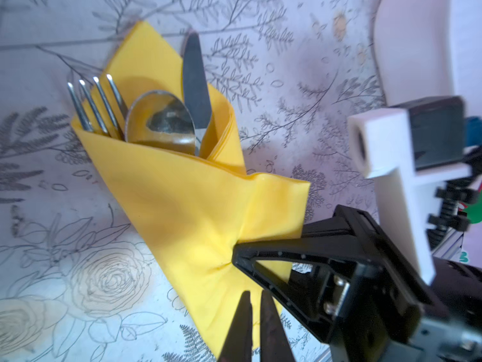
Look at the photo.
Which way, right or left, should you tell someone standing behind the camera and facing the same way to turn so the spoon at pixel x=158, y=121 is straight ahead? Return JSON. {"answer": "left"}
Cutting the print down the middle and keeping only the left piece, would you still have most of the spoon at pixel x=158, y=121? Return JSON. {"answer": "yes"}
